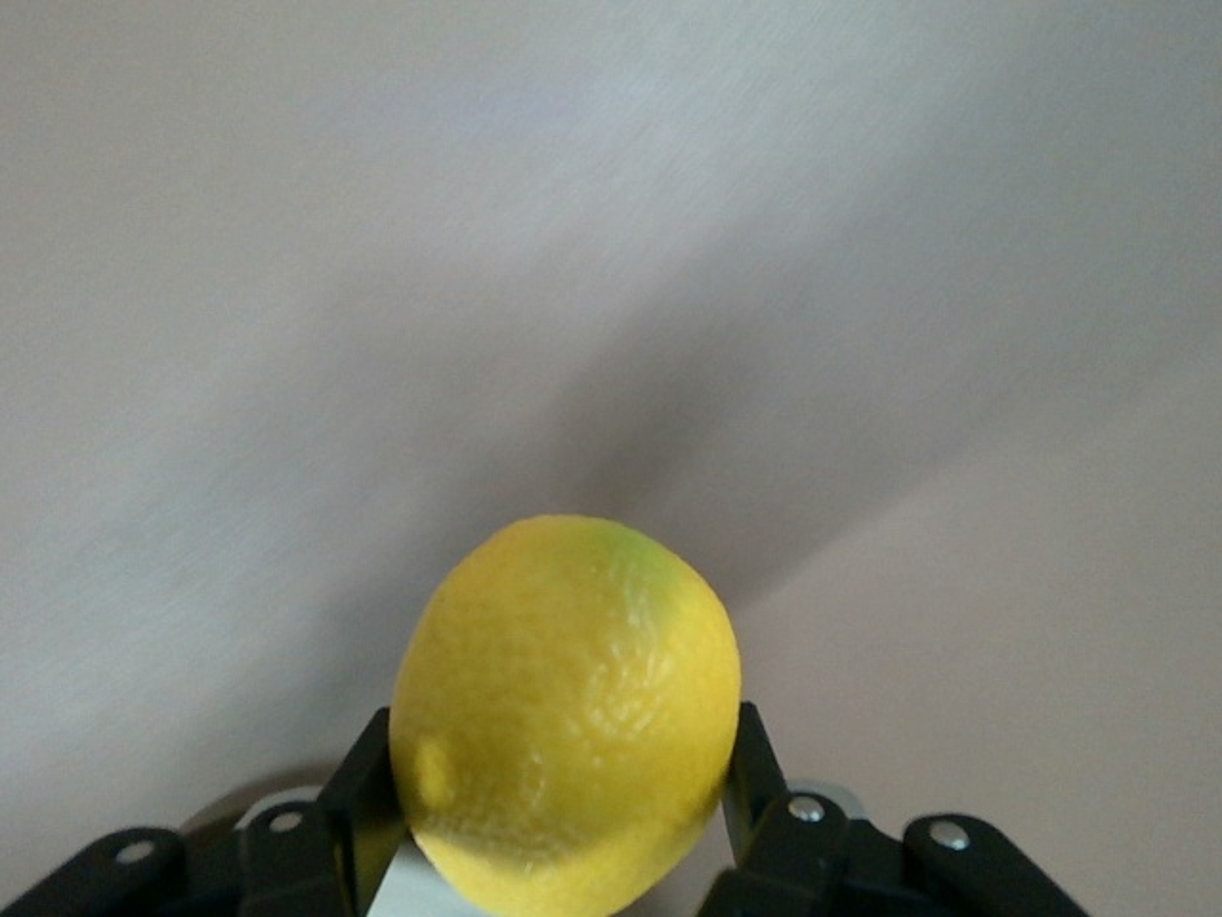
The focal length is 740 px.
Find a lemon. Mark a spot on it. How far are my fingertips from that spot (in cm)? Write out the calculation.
Where the fingertips would meet: pixel (566, 730), depth ≈ 16.4 cm
Lemon: pixel (566, 702), depth ≈ 11.6 cm
Forward = object depth - fingertip depth = 11.6 - 16.4 = -4.8 cm
Right of the fingertips ≈ 0.3 cm
Down from the fingertips ≈ -2.2 cm
Distance = sqrt(forward^2 + right^2 + down^2) = sqrt((-4.8)^2 + 0.3^2 + (-2.2)^2) = 5.3 cm
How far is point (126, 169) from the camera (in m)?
0.190
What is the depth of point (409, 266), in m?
0.197
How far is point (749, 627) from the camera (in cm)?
22.7
